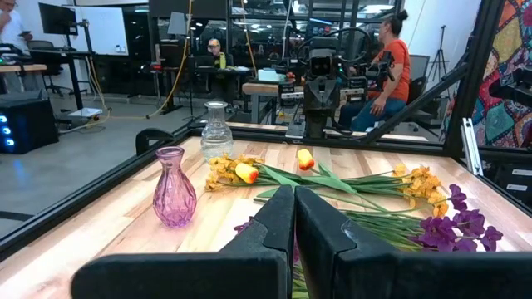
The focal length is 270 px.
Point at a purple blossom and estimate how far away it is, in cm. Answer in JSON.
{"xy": [492, 237], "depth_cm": 33.0}
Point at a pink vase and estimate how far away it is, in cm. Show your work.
Pixel: (174, 198)
Edges: (174, 147), (174, 227)
Size in pixels = 227 - 147 = 80 px
Actual size ≈ 11.4 cm
Distance from the camera = focal length * actual size / size in pixels = 270 * 11.4 / 80 = 38.5 cm
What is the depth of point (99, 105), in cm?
456.4
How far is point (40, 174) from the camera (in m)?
2.35
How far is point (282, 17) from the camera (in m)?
4.42
